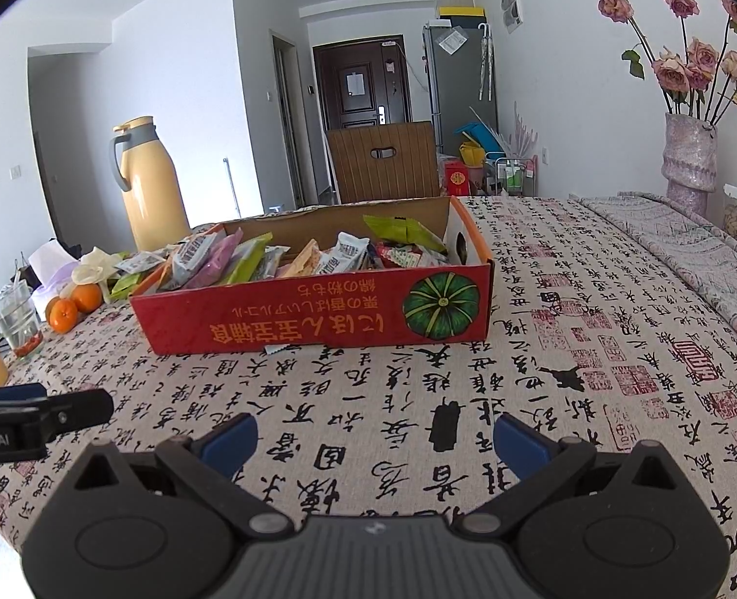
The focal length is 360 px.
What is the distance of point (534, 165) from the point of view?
1.851m

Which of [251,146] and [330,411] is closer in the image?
[330,411]

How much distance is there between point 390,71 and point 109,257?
14.896 ft

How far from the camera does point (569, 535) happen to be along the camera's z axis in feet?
0.143

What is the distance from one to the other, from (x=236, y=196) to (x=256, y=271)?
2708mm

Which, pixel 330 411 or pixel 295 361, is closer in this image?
pixel 330 411

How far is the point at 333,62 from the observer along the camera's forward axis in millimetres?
3982

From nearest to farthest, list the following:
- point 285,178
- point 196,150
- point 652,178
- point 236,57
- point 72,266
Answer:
point 72,266 < point 652,178 < point 236,57 < point 196,150 < point 285,178

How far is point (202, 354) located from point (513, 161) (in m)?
1.972

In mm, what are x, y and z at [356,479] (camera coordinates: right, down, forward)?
(-7, 99, 183)

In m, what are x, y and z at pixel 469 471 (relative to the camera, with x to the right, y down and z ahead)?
(0.055, 0.093, 0.176)

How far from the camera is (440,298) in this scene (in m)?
0.262

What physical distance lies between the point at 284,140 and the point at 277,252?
3.313m

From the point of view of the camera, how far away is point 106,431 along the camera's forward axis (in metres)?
0.228

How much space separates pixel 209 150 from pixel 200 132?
18.4 centimetres

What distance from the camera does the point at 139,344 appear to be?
1.143 feet

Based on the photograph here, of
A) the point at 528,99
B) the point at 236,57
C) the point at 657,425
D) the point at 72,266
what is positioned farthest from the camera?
the point at 236,57

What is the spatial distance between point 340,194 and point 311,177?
2.935 metres

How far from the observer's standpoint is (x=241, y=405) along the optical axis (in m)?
0.246

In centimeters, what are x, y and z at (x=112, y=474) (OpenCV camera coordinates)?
(-5.9, 3.8, 6.0)

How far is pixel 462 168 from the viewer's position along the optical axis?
1907mm

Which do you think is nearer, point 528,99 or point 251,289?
point 251,289

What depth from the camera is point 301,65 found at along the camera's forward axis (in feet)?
11.914
